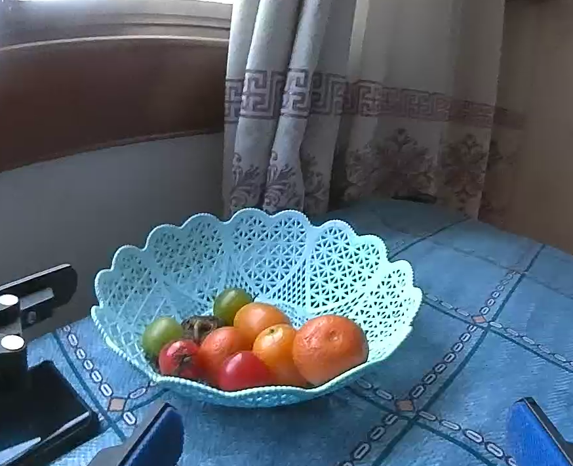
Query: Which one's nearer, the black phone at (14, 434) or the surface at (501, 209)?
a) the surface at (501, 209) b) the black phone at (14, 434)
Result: b) the black phone at (14, 434)
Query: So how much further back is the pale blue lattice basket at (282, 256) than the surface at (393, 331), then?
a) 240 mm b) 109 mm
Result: b) 109 mm
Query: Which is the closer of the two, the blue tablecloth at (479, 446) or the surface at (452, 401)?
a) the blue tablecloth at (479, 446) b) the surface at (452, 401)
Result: a) the blue tablecloth at (479, 446)
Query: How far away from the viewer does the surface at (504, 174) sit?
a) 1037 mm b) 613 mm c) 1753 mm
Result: a) 1037 mm
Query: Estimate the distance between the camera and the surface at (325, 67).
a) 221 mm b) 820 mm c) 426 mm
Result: c) 426 mm
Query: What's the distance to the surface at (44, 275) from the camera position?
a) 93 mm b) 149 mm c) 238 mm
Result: b) 149 mm
